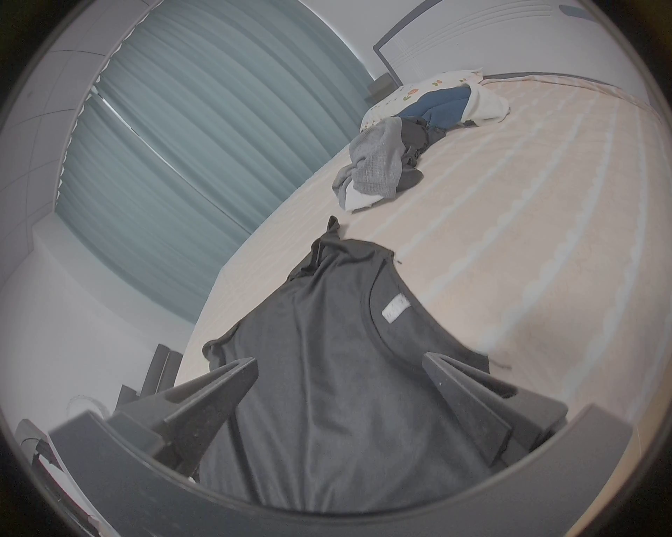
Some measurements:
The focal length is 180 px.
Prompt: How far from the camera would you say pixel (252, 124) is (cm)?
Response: 107.5 centimeters

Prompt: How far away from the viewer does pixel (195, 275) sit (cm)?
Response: 166.0 centimeters

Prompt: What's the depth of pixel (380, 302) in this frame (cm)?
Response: 21.3 centimeters

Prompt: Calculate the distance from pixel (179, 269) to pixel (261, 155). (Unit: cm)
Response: 145.7 centimeters

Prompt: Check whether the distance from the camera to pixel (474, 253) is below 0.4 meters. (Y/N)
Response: Y

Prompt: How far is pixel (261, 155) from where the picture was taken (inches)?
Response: 48.2 inches

